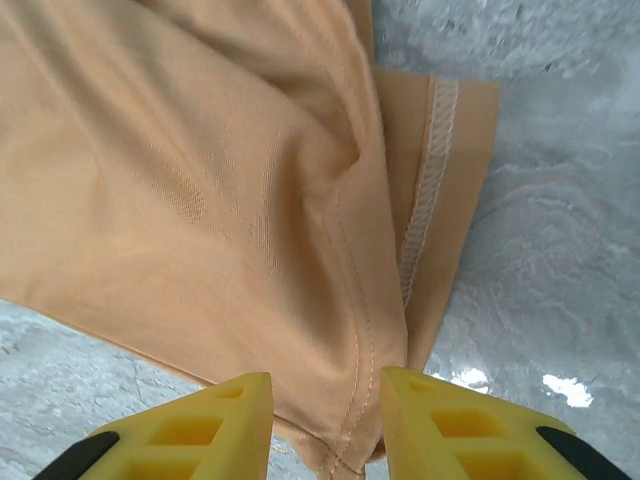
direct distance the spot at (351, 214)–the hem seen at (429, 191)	25 mm
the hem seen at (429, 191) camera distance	119 mm
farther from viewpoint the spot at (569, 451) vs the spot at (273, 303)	The spot at (273, 303)
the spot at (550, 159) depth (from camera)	112 mm
